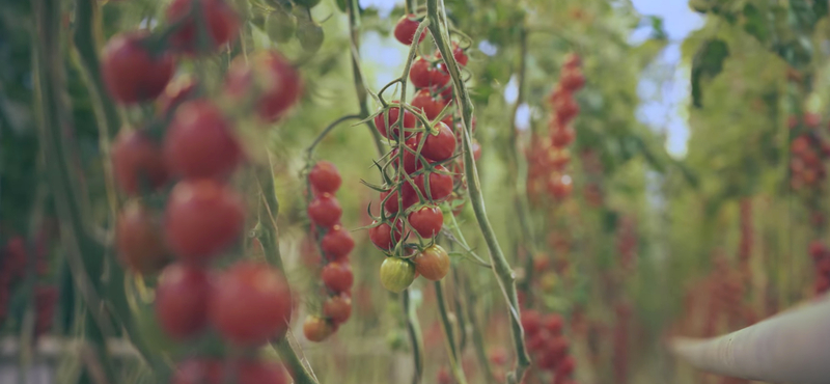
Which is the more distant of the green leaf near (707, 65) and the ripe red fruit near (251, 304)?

green leaf

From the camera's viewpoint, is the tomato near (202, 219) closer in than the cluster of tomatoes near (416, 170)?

Yes.

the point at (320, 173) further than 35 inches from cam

No.

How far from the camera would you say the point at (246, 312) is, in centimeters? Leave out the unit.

29.7

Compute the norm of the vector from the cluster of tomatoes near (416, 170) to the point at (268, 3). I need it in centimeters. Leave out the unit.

16.3

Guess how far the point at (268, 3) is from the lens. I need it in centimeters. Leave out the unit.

54.9

